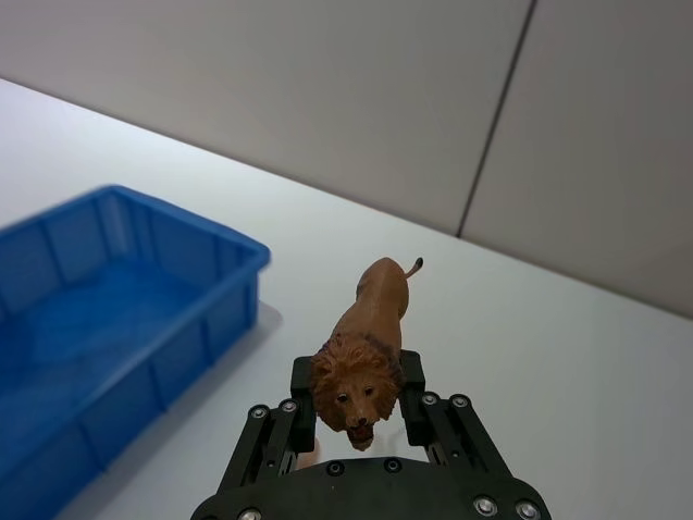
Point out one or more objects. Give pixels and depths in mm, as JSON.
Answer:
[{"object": "box", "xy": [181, 214], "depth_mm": 356}, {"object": "lion", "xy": [366, 347], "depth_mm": 155}]

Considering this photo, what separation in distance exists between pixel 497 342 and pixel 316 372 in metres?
0.272

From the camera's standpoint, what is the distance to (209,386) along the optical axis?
30.7 centimetres

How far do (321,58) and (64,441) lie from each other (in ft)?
1.461

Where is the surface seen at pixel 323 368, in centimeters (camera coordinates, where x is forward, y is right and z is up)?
(15.3, -0.8, -3.9)

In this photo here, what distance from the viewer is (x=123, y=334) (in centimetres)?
33.6

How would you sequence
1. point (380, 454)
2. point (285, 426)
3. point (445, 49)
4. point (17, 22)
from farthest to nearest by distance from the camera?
point (17, 22) > point (445, 49) > point (380, 454) > point (285, 426)

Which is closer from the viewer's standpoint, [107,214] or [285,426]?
[285,426]

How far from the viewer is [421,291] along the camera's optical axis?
1.398ft

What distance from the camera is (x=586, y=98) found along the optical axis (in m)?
0.395

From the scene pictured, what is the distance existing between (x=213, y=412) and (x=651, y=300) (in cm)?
45.2

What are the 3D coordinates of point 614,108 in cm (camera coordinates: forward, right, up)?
(38.8, 24.4, 13.8)

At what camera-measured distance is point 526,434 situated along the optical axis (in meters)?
0.309

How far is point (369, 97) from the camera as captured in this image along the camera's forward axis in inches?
19.34

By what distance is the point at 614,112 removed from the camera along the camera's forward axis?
0.390 meters

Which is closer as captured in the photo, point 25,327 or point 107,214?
point 25,327

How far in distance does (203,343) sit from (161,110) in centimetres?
48.2

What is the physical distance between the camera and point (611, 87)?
382 mm
